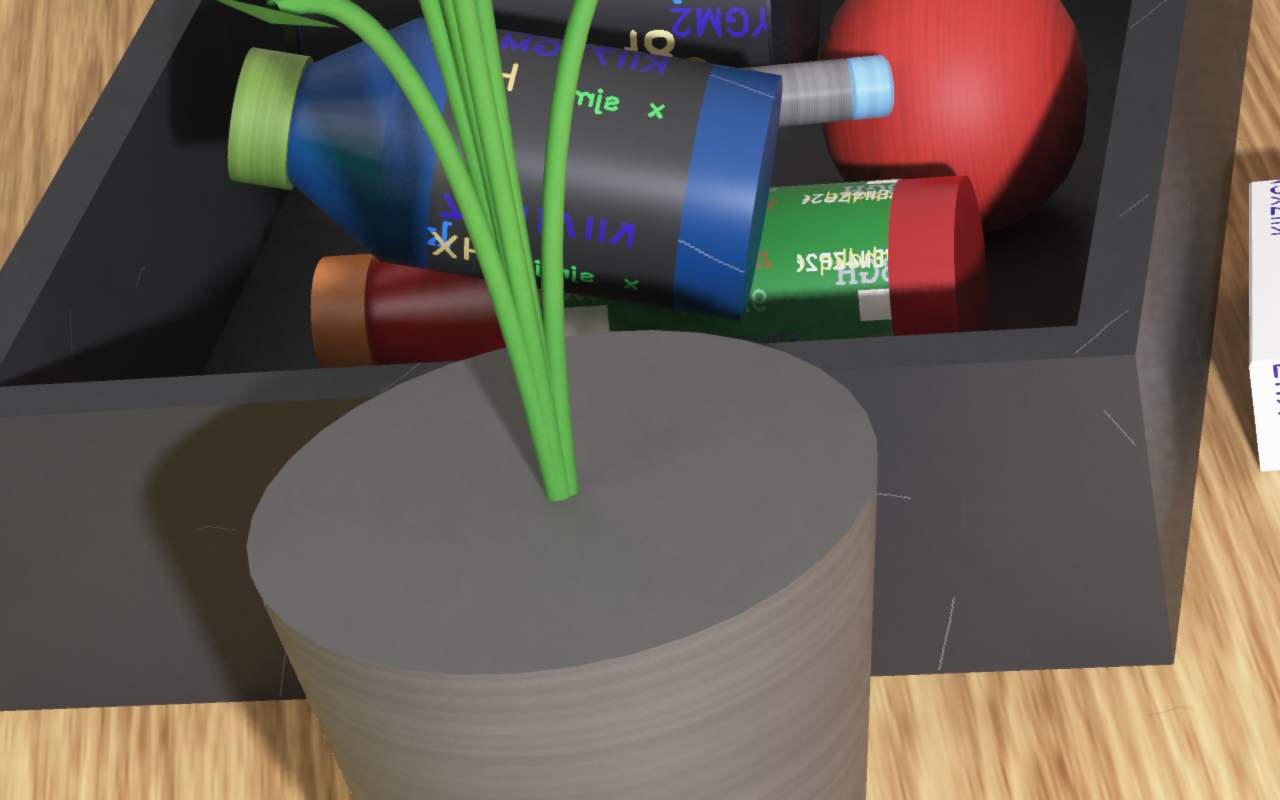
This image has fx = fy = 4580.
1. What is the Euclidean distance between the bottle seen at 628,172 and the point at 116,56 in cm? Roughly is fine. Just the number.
35
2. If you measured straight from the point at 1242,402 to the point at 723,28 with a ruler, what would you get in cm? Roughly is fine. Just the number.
15
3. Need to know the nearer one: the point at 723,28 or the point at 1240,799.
point at 1240,799
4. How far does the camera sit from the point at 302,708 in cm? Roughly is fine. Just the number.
99
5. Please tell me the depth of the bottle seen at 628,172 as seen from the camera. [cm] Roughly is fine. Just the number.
99
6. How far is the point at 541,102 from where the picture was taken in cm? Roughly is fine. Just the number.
99
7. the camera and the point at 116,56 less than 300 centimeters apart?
Yes.
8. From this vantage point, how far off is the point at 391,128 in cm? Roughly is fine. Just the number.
99
